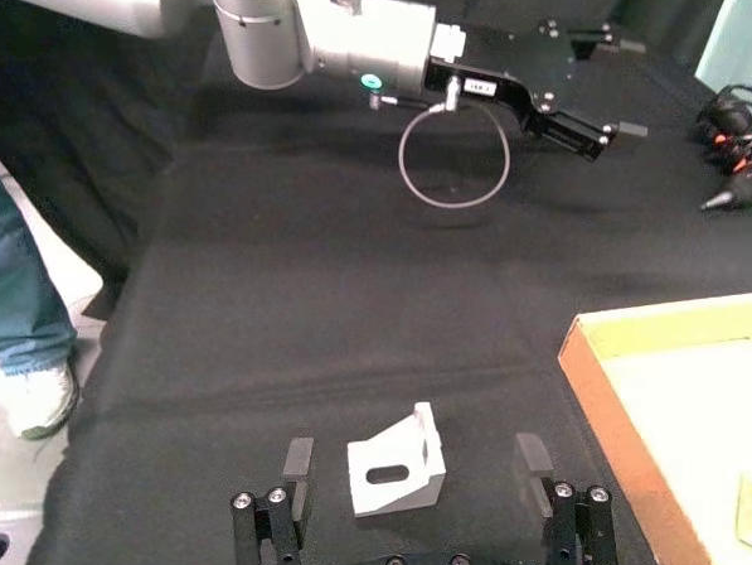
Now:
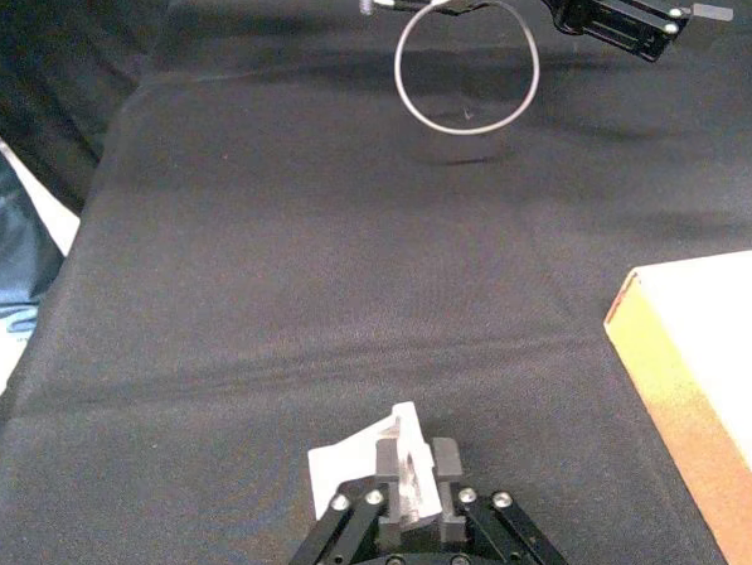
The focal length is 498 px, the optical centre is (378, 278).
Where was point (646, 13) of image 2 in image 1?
[586, 127]
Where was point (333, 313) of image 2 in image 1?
[349, 345]
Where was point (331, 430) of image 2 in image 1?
[353, 434]
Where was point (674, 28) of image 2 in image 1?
[606, 140]
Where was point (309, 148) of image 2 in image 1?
[324, 211]
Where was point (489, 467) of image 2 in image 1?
[471, 462]
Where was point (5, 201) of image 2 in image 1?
[10, 239]
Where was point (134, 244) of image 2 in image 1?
[185, 286]
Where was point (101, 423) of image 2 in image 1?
[170, 426]
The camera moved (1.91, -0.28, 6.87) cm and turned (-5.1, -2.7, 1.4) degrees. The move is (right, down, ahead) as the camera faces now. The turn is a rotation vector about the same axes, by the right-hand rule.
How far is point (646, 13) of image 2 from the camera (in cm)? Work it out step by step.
In image 1: (586, 127)
Lens distortion: small
Corrected for the turn = (586, 127) rotated by (5.1, 2.7, -1.4) degrees = (617, 68)
Disparity in y = 68 - 13 = 55 px
Pixels from centre = 68 - 278 = -210 px
Depth = (focal length × move down - pixels from centre × move ahead) / disparity = (498 × (-0.28) - (-210) × 6.87) / 55 = (-139.44 - (-1442.7)) / 55 = 1303.26 / 55 = 23.7 cm
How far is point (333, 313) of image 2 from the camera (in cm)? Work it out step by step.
In image 1: (349, 345)
Lens distortion: small
Corrected for the turn = (349, 345) rotated by (5.1, 2.7, -1.4) degrees = (374, 301)
Disparity in x = 374 - 333 = 41 px
Pixels from centre = 374 - 378 = -4 px
Depth = (focal length × move right - pixels from centre × move ahead) / disparity = (498 × 1.91 - (-4) × 6.87) / 41 = (951.18 - (-27.48)) / 41 = 978.66 / 41 = 23.9 cm
